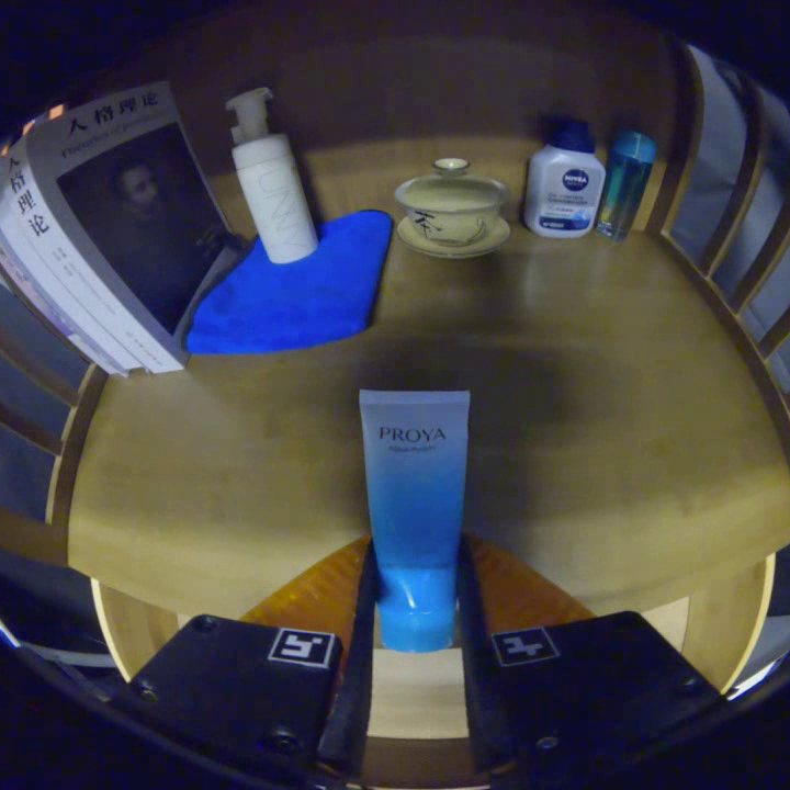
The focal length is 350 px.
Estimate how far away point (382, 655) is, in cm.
11.6
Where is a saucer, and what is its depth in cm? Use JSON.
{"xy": [452, 250], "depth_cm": 24.5}
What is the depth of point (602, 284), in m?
0.24
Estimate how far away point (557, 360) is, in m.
0.20
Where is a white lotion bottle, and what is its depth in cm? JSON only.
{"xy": [564, 184], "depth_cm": 21.7}
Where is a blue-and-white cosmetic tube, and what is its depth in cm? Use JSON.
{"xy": [414, 483], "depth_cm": 11.6}
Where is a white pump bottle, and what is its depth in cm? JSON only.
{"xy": [272, 181], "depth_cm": 19.3}
